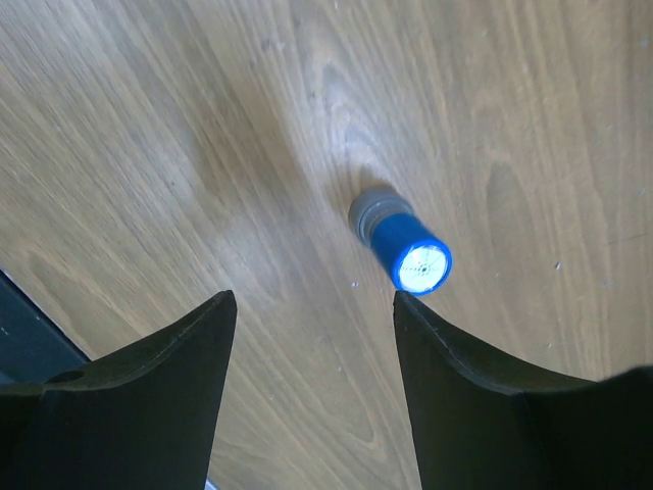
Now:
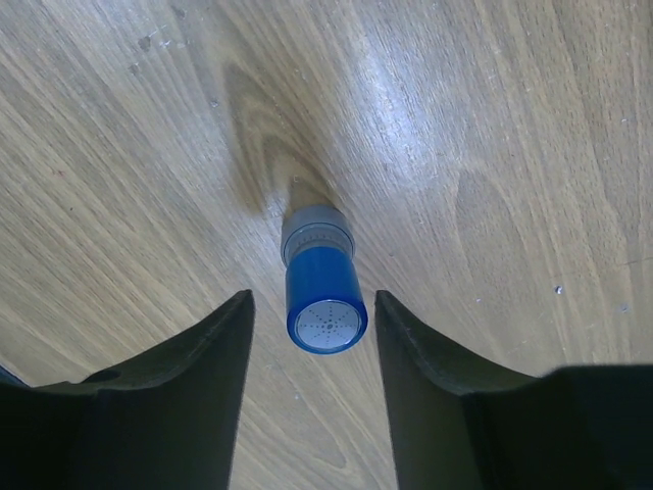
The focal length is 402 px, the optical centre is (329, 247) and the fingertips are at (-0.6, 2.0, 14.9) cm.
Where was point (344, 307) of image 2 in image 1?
[436, 253]
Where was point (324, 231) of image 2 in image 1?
[395, 204]
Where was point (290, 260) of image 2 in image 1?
[371, 229]
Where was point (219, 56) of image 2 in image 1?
[322, 59]
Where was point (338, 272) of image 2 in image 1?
[419, 228]
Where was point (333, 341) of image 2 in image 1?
[424, 283]
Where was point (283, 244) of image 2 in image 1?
[357, 217]
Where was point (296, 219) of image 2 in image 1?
[367, 197]
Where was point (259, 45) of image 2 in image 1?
[354, 53]
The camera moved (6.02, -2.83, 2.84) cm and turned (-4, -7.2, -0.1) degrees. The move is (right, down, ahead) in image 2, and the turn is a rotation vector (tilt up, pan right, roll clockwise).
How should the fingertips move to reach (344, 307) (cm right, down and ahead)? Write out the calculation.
Match in image 1: (436, 253)
Lens distortion: small
Corrected for the turn = (436, 253) rotated by (4, 7.2, 0.1) degrees = (493, 225)
Shift in x = 493 - 344 = 149 px
Pixels from centre = 493 - 329 = 164 px
Depth = (focal length * move right - pixels from centre * move ahead) / shift = (402 * 6.02 - 164 * 2.84) / 149 = (2420.04 - 465.76) / 149 = 1954.28 / 149 = 13.1 cm
Right of the camera = (x - centre x) * depth / focal length = (344 - 329) * 13.1 / 402 = 0.5 cm
Down from the camera = (y - centre y) * depth / focal length = (307 - 247) * 13.1 / 402 = 2.0 cm
Offset = (right, down, depth) - fingertips = (0.5, 2.0, 13.1) - (-0.6, 2.0, 14.9) = (1.1, 0.0, -1.8) cm
Is that point where the fingertips would close? maybe
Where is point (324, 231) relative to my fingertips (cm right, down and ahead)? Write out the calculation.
Match in image 1: (395, 204)
Lens distortion: small
Corrected for the turn = (395, 204) rotated by (4, 7.2, 0.1) degrees = (449, 174)
Shift in x = 449 - 324 = 125 px
Pixels from centre = 449 - 329 = 120 px
Depth = (focal length * move right - pixels from centre * move ahead) / shift = (402 * 6.02 - 120 * 2.84) / 125 = (2420.04 - 340.8) / 125 = 2079.24 / 125 = 16.6 cm
Right of the camera = (x - centre x) * depth / focal length = (324 - 329) * 16.6 / 402 = -0.2 cm
Down from the camera = (y - centre y) * depth / focal length = (231 - 247) * 16.6 / 402 = -0.7 cm
Offset = (right, down, depth) - fingertips = (-0.2, -0.7, 16.6) - (-0.6, 2.0, 14.9) = (0.4, -2.7, 1.7) cm
Is that point where the fingertips would close? no
